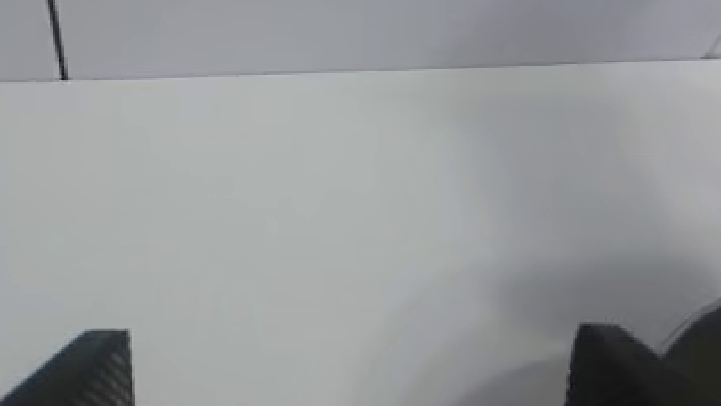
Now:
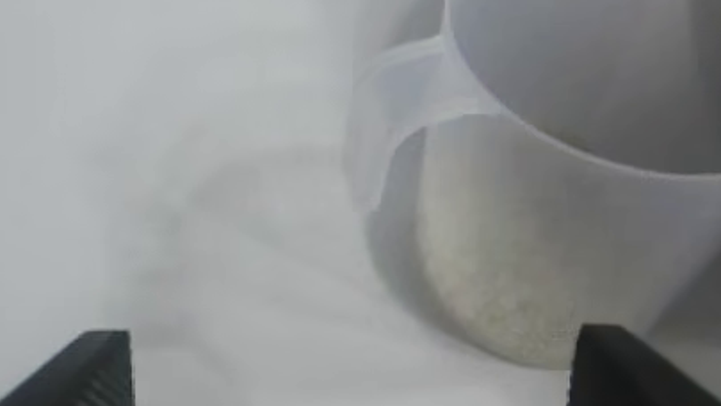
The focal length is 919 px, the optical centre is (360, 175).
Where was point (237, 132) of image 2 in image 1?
out of view
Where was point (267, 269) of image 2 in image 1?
out of view
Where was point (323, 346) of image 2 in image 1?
out of view
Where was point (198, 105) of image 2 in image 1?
out of view
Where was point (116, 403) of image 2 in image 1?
on the gripper
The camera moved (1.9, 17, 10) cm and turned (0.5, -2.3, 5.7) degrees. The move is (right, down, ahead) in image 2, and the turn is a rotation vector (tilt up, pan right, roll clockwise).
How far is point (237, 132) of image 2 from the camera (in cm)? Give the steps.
In image 1: out of view, so can't triangulate
Estimated depth ≈ 24.6 cm
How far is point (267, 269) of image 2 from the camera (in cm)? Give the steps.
In image 1: out of view, so can't triangulate
Estimated depth ≈ 21.7 cm
